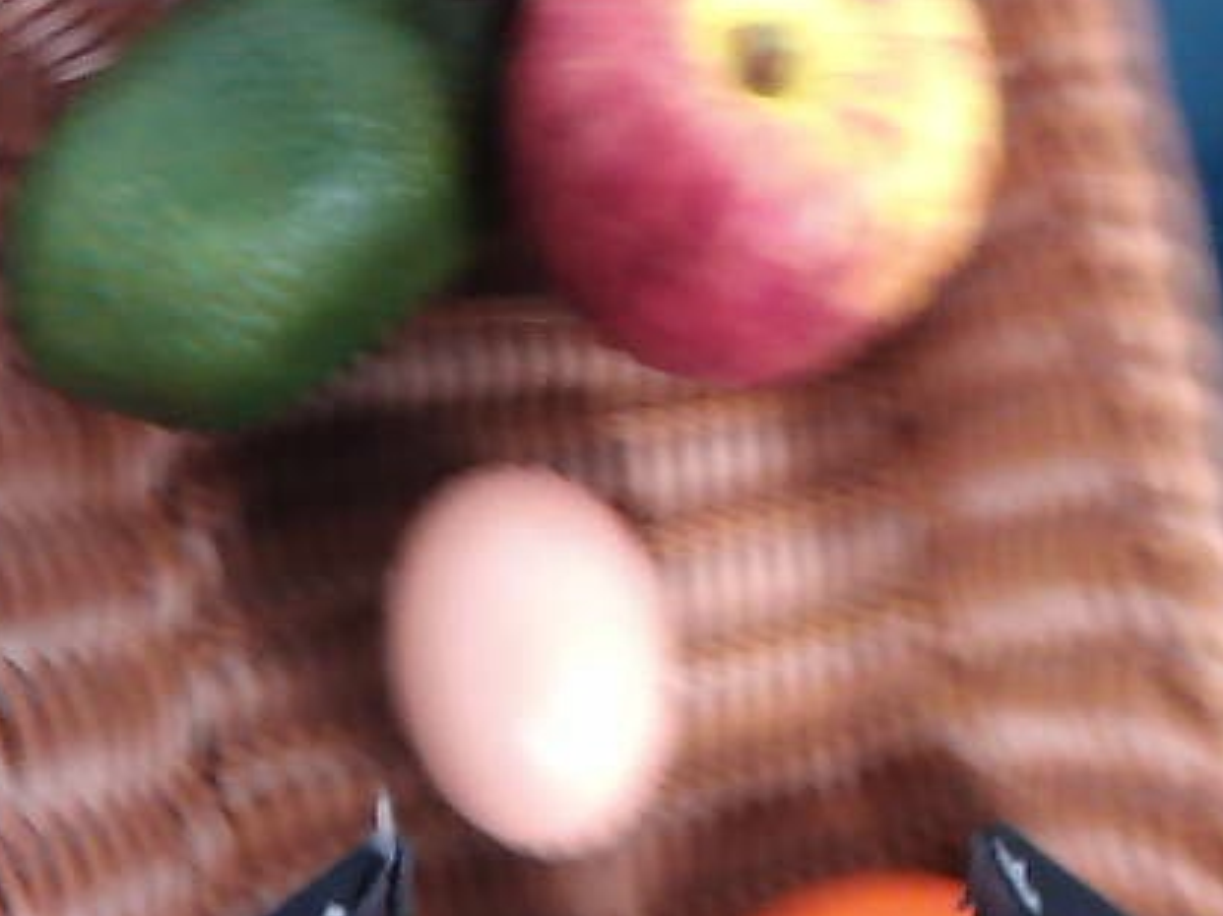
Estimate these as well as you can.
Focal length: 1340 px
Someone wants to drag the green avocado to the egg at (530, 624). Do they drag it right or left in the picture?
right
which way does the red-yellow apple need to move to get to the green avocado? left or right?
left
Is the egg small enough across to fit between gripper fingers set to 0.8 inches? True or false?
false
